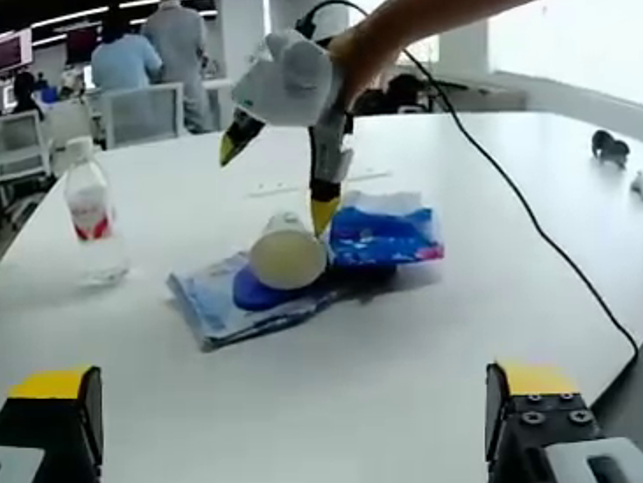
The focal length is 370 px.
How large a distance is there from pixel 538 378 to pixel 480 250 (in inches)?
16.17

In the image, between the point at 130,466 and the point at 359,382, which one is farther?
the point at 359,382

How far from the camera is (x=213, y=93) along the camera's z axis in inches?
118.32

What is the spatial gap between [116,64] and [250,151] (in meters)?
1.83

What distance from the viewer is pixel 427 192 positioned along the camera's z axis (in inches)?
25.98

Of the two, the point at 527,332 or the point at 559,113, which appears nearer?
the point at 527,332

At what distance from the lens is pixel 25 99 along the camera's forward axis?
1887 millimetres

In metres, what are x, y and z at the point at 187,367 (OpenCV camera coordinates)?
(-0.114, 0.112, 0.298)

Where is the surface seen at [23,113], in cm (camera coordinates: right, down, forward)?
(-206.9, -87.4, 187.6)

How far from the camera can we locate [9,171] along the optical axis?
2.02 m

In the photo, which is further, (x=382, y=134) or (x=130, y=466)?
(x=382, y=134)

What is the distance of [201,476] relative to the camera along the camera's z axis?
207 mm

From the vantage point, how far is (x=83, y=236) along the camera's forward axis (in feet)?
1.19

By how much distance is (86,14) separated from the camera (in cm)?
436.9

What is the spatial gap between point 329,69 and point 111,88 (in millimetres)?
2442

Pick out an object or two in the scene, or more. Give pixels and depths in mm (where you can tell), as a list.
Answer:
- clear water bottle (92,211)
- white paper cup (288,255): 375 mm
- darker blue snack packet (383,232): 425 mm
- white table (352,394): 281 mm
- black cable (536,230)
- pale blue plastic bag (216,299): 374 mm

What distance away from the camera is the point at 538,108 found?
233.5 cm

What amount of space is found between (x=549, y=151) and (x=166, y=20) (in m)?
2.54
